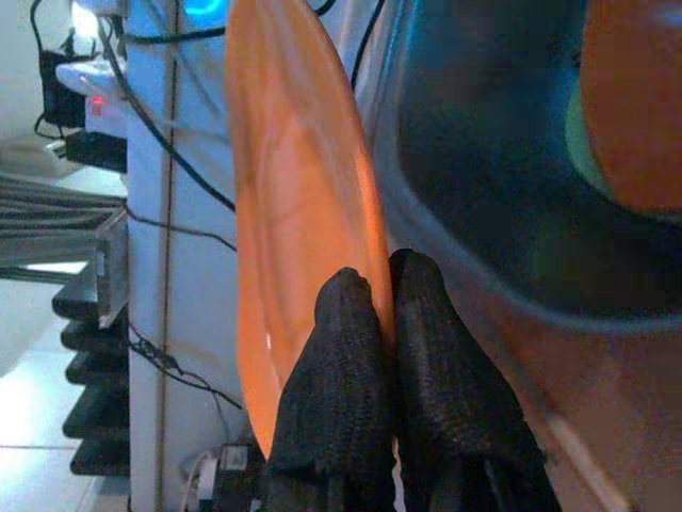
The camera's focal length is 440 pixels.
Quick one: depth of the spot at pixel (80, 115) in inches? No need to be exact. 19in.
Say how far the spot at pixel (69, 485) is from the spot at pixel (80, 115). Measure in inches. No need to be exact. 25in.
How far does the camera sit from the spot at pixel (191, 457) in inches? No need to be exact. 26in.
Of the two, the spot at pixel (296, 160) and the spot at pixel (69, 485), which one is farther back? The spot at pixel (69, 485).
